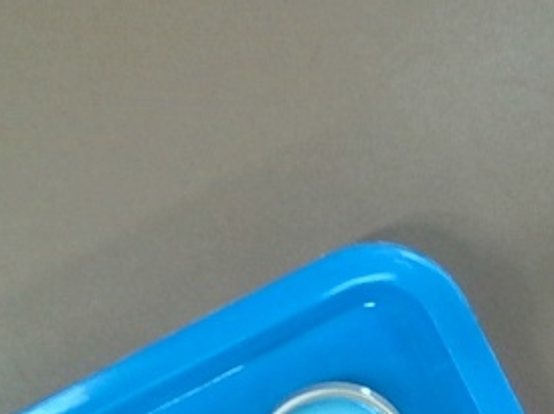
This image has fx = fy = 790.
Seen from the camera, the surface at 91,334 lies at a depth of 0.318 m.
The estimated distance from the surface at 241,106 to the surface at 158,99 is 0.032 m.
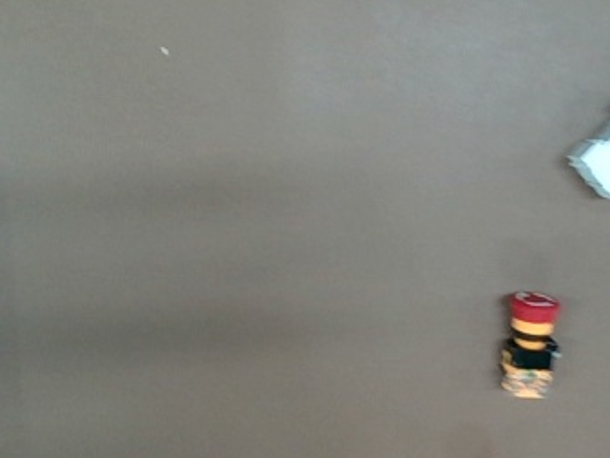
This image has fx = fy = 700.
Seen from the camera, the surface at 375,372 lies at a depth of 0.546 m.
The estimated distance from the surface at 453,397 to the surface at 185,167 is 0.272 m.
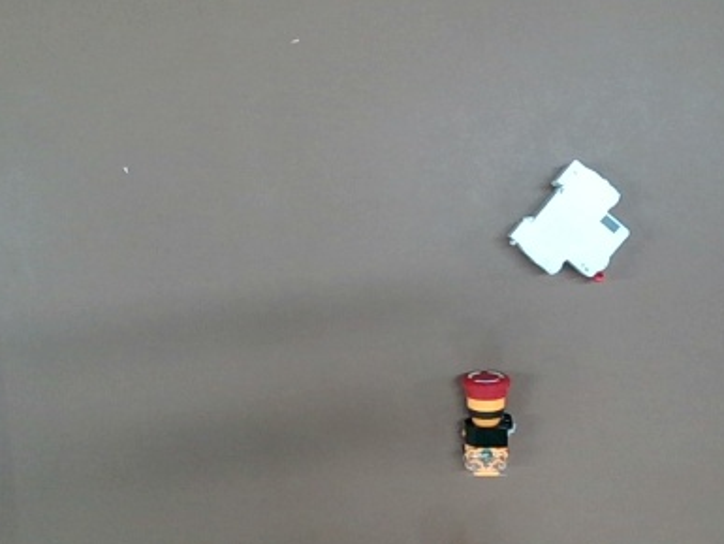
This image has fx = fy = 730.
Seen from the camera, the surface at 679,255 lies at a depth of 0.544 m.
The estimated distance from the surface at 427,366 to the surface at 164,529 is 0.260 m.
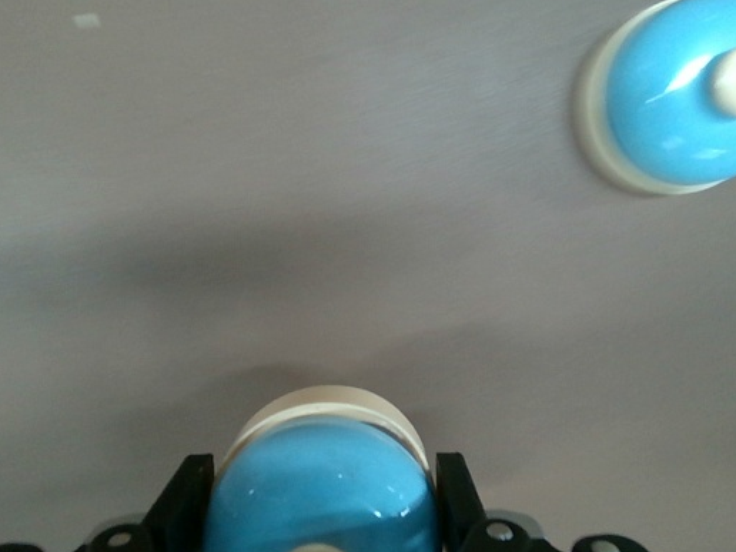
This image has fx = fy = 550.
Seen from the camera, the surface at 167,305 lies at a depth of 0.198 m.
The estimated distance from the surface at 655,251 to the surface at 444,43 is 0.106 m.
